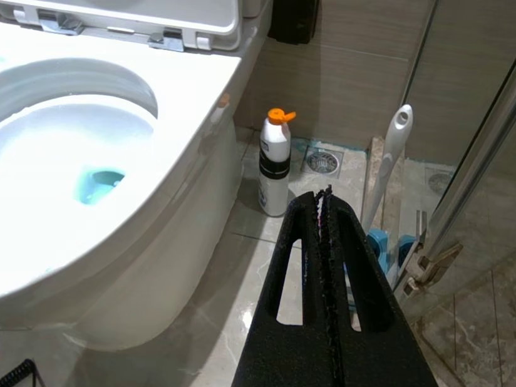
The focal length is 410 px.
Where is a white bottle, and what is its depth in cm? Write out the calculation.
Position in the image: (274, 167)
Edges: (259, 161), (290, 163)
Apparent size = sqrt((290 - 259)^2 + (163 - 161)^2) = 31 px
Actual size: about 6.4 cm
Depth = focal length * actual size / apparent size = 410 * 6.4 / 31 = 84.6 cm
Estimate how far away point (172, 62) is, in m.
0.597
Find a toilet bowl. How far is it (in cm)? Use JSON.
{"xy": [63, 113], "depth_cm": 64.7}
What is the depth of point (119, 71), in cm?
60.0
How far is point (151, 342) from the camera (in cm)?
75.6
